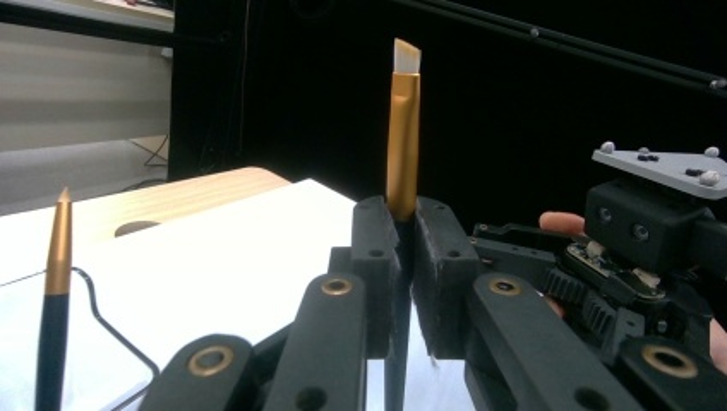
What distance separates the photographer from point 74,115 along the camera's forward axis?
132.6 cm

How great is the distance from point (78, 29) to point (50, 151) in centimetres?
97.2

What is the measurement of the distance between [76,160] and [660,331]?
2.024 metres

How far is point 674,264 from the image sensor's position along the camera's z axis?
165 mm

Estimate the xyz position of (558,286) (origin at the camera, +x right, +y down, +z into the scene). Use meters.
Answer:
(0.098, 0.041, 0.187)

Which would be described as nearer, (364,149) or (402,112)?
(402,112)

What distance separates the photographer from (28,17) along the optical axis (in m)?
0.772

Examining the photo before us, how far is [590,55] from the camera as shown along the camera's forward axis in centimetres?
89.0

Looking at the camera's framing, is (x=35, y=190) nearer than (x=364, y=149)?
No

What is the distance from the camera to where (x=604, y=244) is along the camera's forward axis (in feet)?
0.618

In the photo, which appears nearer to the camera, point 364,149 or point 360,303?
point 360,303

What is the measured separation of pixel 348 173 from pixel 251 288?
3.320 ft

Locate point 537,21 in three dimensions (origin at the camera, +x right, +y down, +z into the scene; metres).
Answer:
(0.442, -0.471, 0.942)

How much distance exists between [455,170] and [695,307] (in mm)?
984

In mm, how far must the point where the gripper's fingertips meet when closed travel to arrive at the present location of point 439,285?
38

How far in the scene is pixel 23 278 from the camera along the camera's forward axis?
25.3 centimetres

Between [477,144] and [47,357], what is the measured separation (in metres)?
1.063

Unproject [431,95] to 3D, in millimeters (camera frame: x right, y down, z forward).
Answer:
(200, -330, 1107)

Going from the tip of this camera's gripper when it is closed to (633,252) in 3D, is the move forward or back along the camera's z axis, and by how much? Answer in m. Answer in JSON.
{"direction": "forward", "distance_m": 0.060}

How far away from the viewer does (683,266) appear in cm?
16.5

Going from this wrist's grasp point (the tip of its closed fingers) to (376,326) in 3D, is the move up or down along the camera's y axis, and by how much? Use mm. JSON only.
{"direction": "down", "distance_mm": 18}

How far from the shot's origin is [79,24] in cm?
85.3

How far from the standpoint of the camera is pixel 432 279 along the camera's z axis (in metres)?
0.080

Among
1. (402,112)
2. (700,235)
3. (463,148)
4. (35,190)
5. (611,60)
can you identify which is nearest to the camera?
(402,112)

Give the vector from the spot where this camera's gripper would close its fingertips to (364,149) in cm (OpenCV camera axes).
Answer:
(-0.8, -19.6, 114.2)

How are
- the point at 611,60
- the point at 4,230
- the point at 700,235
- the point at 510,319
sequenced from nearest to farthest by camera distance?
the point at 510,319
the point at 700,235
the point at 4,230
the point at 611,60

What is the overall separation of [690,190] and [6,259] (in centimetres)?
44.2
